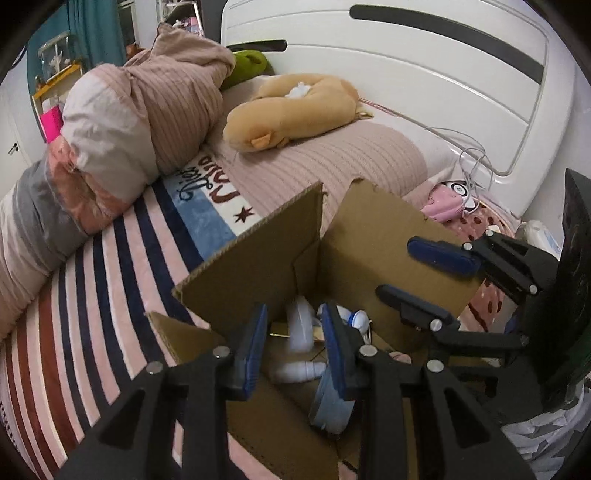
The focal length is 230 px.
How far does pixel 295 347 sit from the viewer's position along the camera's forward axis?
0.787 ft

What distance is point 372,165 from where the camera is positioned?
314mm

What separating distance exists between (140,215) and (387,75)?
70.1cm

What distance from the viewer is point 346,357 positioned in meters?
0.076

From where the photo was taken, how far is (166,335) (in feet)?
0.335

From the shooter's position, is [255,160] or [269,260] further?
[255,160]

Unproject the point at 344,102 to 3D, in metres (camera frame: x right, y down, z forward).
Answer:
(0.105, -0.311, 0.398)

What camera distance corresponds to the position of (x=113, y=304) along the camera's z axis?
28.9cm

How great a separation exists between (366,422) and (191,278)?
0.113 meters

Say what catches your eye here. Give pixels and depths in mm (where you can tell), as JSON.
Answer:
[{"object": "box", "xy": [259, 266], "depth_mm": 167}, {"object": "striped blanket", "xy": [92, 295]}]

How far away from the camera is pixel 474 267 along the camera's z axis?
122 mm

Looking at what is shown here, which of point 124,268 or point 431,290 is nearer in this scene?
point 431,290

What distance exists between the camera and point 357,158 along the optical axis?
321mm

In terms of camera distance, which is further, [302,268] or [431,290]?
[302,268]

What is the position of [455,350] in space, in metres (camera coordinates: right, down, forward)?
(0.087, 0.055, 0.090)

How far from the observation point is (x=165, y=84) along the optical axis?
312mm

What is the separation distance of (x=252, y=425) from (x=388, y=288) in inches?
4.49

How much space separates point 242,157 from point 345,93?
273mm
